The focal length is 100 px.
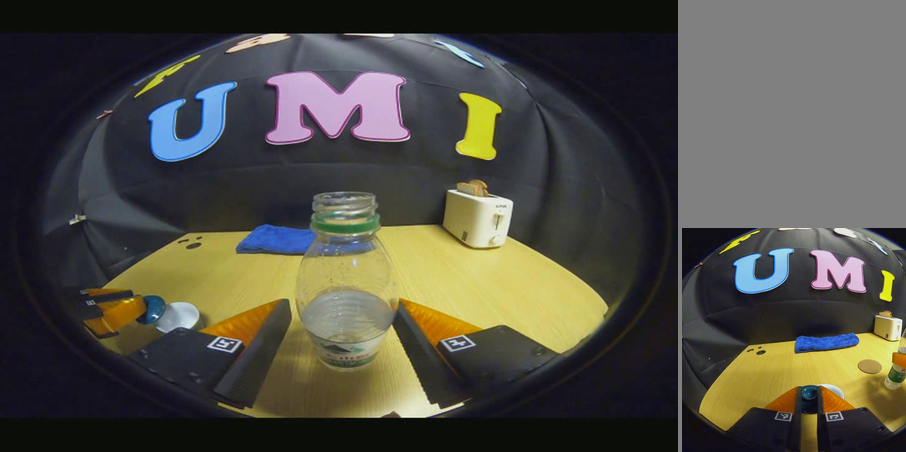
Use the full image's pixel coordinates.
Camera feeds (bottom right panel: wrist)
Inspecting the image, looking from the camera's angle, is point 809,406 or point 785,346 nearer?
point 809,406

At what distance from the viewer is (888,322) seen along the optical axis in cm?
38.4

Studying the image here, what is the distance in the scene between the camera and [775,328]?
55.2 centimetres

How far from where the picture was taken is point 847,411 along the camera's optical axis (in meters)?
0.058

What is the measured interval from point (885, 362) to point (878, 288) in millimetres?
584

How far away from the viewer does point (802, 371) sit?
326mm

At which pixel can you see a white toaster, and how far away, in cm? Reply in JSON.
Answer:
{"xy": [888, 326], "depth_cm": 39.9}

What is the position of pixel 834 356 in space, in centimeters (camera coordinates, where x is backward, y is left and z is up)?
(-38.3, -16.8, -8.2)

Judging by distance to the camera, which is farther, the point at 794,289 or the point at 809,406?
the point at 794,289

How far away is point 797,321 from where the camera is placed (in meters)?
0.532

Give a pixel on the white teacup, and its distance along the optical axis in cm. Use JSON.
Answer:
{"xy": [837, 390], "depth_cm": 16.5}

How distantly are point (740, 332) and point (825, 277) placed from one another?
1.944 ft

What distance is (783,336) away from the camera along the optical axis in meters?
0.583

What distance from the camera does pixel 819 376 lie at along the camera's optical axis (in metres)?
0.280

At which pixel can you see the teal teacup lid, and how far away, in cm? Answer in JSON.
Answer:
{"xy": [809, 393], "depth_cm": 11.9}

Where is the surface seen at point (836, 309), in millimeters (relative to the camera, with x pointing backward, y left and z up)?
(-501, -238, 202)

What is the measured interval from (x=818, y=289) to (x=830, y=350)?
36.4 centimetres

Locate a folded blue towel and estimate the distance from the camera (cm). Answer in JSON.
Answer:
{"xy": [826, 342], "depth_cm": 51.7}

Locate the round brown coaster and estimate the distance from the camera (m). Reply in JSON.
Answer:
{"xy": [869, 366], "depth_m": 0.260}

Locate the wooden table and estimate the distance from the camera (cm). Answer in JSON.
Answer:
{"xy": [769, 374], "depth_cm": 32.6}

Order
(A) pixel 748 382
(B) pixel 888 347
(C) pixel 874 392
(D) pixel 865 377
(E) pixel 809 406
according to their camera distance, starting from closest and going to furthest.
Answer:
1. (E) pixel 809 406
2. (C) pixel 874 392
3. (D) pixel 865 377
4. (A) pixel 748 382
5. (B) pixel 888 347

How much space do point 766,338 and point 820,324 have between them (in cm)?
34.1

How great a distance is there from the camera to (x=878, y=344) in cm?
40.4
